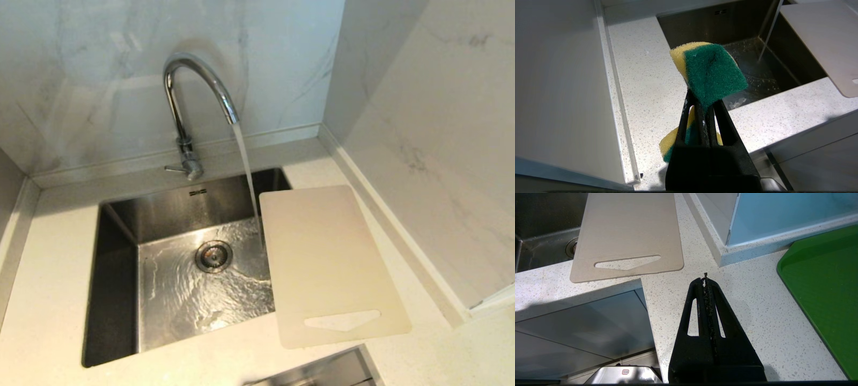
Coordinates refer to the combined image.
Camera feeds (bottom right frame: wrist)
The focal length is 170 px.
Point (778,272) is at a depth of 34.4 centimetres.
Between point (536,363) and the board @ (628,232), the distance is 60.6 centimetres.
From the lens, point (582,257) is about 37.9 centimetres away.
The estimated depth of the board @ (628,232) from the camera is 40.4 centimetres.
